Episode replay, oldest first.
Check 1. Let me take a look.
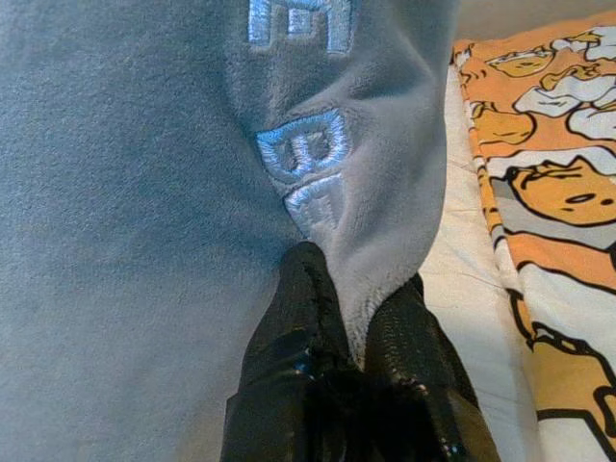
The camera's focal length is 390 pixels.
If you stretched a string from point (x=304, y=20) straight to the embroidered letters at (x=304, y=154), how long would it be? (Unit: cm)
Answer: around 2.9 centimetres
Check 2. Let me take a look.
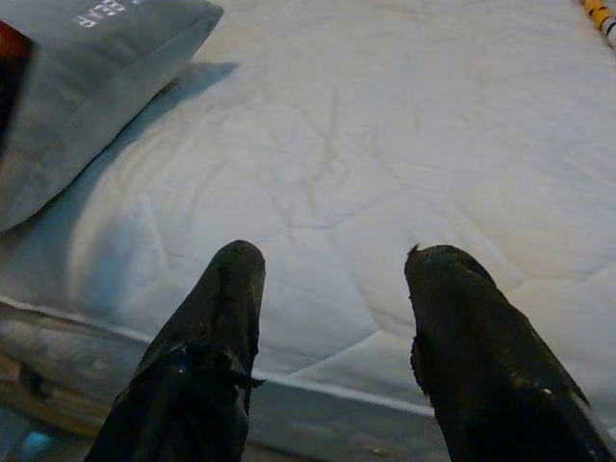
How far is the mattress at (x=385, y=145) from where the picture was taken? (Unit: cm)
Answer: around 40.7 centimetres
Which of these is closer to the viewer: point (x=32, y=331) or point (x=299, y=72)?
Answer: point (x=32, y=331)
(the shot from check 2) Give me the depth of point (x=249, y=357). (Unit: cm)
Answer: around 7.8 centimetres
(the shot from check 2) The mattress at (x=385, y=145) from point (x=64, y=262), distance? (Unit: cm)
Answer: around 33.8 centimetres
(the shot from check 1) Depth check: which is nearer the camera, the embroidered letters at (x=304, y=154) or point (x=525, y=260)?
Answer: the embroidered letters at (x=304, y=154)
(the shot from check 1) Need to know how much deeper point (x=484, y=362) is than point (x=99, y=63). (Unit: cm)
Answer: around 21.3 centimetres
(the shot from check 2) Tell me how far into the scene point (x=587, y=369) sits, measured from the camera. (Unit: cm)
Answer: around 27.2 centimetres
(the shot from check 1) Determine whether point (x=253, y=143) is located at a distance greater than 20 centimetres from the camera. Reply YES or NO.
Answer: NO
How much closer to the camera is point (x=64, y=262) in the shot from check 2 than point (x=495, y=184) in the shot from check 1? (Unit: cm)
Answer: 9.8 centimetres
